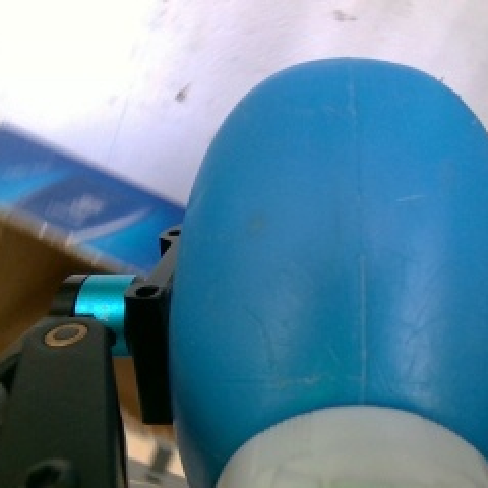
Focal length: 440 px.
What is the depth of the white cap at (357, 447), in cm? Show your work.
Physical size ≈ 3.2 cm
Edges: (240, 447), (474, 447)
Size in the image = 474 - 240 = 234 px
Distance from the camera = focal length * physical size / size in the image = 440 * 3.2 / 234 = 6.0 cm
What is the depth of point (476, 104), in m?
0.371
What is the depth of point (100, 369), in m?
0.066
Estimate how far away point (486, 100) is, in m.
0.370
